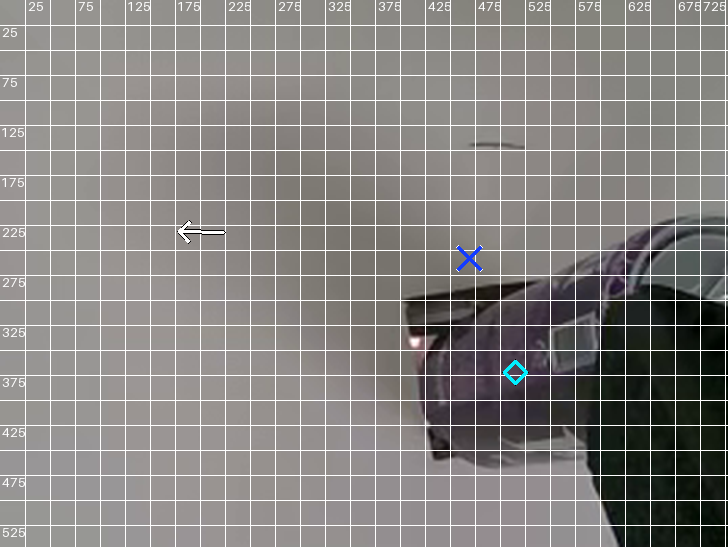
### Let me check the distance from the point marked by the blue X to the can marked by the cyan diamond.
99 millimeters

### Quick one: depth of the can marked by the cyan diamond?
320 millimeters

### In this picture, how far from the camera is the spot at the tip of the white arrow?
383 millimeters

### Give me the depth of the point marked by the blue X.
412 millimeters

